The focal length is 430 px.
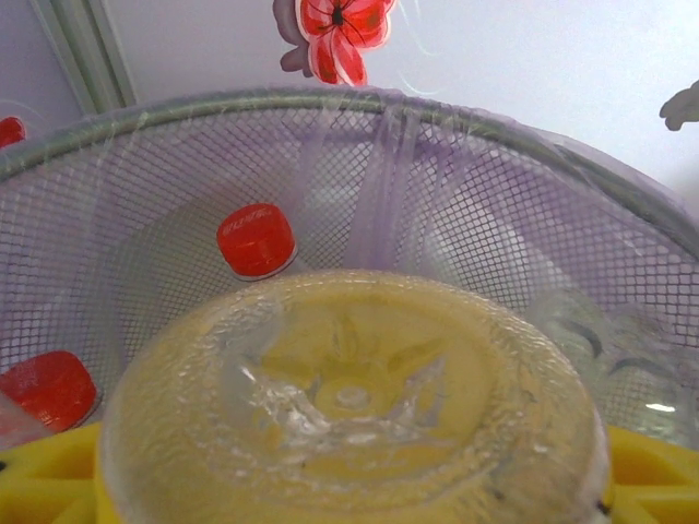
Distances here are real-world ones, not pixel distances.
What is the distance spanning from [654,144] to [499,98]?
12.8 centimetres

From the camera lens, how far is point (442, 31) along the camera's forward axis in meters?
0.305

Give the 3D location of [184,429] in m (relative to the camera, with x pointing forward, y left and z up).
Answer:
(0.065, 0.025, -0.026)

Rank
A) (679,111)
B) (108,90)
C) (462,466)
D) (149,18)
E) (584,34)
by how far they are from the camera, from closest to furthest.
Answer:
1. (462,466)
2. (584,34)
3. (679,111)
4. (149,18)
5. (108,90)

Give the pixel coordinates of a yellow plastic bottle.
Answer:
[350, 405]

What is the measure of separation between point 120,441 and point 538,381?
0.068 metres

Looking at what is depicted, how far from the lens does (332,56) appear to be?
0.335 metres

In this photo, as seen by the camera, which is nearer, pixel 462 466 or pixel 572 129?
pixel 462 466

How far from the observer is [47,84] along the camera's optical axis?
0.338 metres

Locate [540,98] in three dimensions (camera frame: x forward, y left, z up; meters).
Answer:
(0.326, -0.146, 0.125)

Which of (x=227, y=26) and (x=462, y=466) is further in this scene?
(x=227, y=26)

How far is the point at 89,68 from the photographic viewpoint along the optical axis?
356 millimetres

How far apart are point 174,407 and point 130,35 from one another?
38.5cm

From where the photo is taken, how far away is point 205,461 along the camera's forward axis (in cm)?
6.1

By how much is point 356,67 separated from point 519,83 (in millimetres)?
125

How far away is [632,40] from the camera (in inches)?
11.22

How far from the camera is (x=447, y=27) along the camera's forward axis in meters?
0.302

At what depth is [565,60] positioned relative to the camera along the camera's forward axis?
30.2cm
